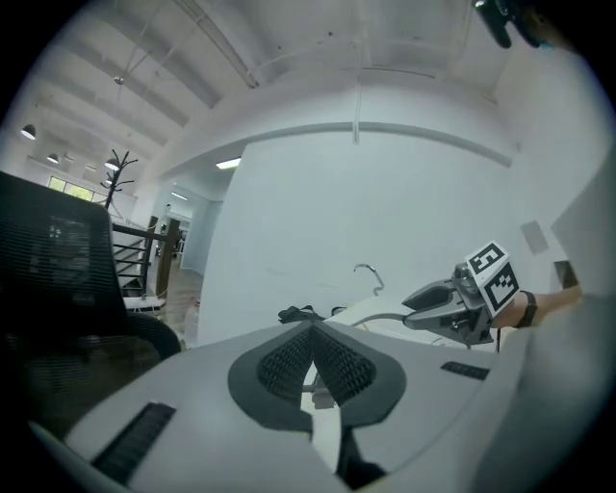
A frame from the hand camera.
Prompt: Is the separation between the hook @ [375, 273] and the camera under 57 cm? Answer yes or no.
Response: no

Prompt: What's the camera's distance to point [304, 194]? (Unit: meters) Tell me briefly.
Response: Relative to the camera, point [304, 194] sits at a depth of 0.914 m.

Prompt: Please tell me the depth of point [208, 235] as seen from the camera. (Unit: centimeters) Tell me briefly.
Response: Relative to the camera, point [208, 235] sits at a depth of 379.4 cm.

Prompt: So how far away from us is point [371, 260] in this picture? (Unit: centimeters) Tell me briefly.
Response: Point [371, 260] appears at a camera distance of 73.8 cm.

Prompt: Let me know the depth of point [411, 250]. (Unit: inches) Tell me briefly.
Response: The range from the camera to point [411, 250] is 26.8 in.

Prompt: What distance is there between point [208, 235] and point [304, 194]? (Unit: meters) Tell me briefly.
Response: The estimated distance from point [304, 194] to point [208, 235] is 4.157 m.

